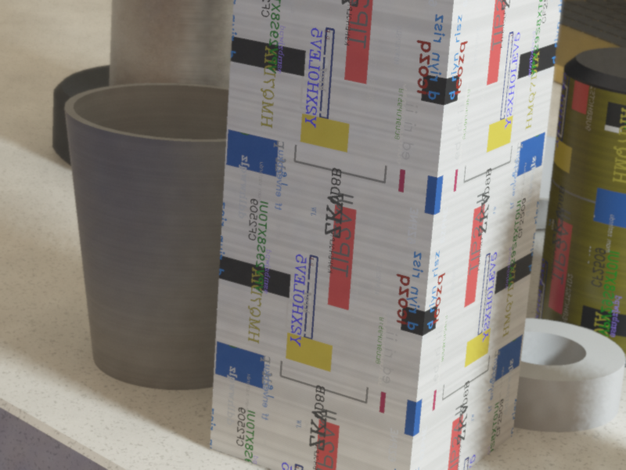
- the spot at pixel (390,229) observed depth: 495 millimeters
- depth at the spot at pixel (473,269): 518 millimeters
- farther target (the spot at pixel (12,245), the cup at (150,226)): the spot at pixel (12,245)
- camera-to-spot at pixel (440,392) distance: 518 millimeters
